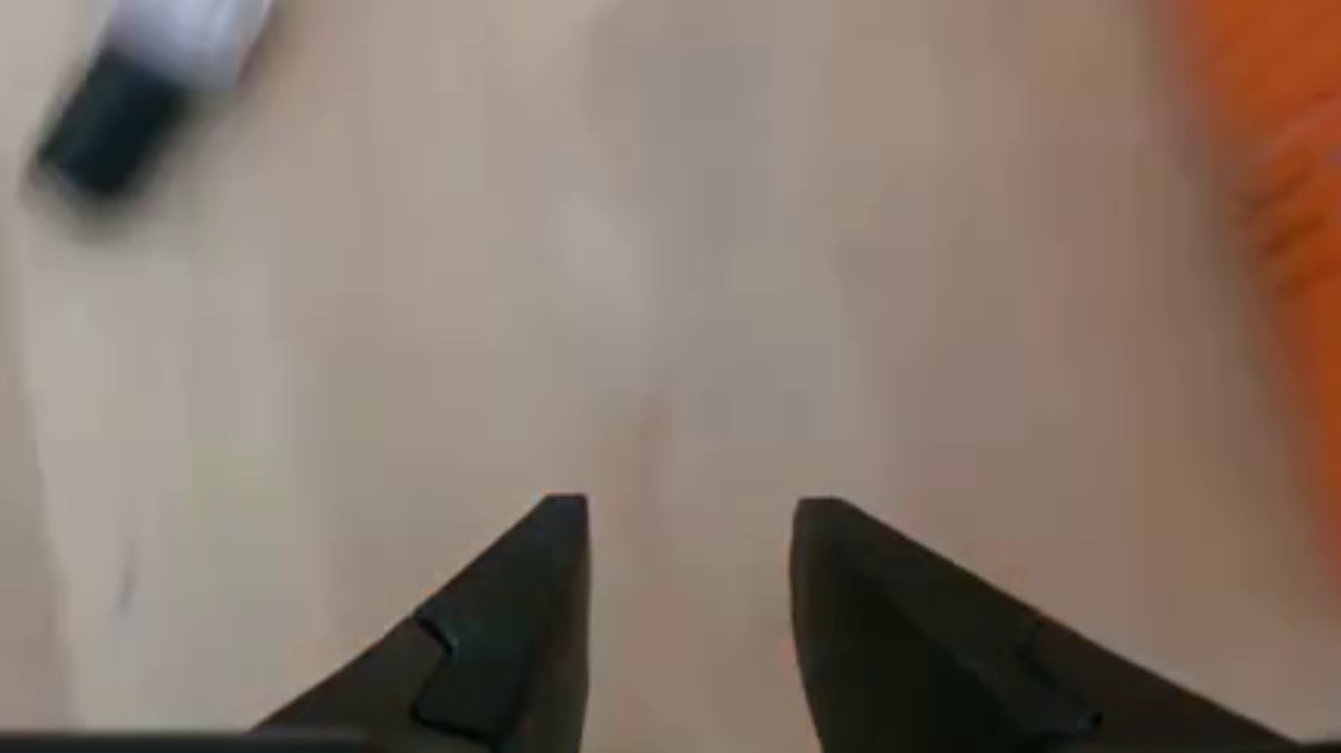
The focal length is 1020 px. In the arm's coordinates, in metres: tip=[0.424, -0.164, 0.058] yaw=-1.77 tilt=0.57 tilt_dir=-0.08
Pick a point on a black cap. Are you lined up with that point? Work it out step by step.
Black cap: at (109, 134)
Where the gripper would land: (677, 542)
Gap right in the image ≈ -0.090 m
Gap up in the image ≈ 0.065 m
Image right, in the arm's axes = (cos(yaw), sin(yaw)) = (cos(-1.77), sin(-1.77)) = (-0.198, -0.980)
Image up, in the arm's axes = (-sin(yaw), cos(yaw)) = (0.980, -0.198)
Move = gap right × image right + gap up × image up = -0.090 × (-0.198, -0.980) + 0.065 × (0.980, -0.198) = (0.082, 0.075) m
Target = tip + move = (0.424, -0.164) + (0.082, 0.075) = (0.506, -0.089) m
Length of the move = √(0.082² + 0.075²) = 0.111 m
Lined up (within 0.02 m)? 0.111 ≥ 0.02, so no
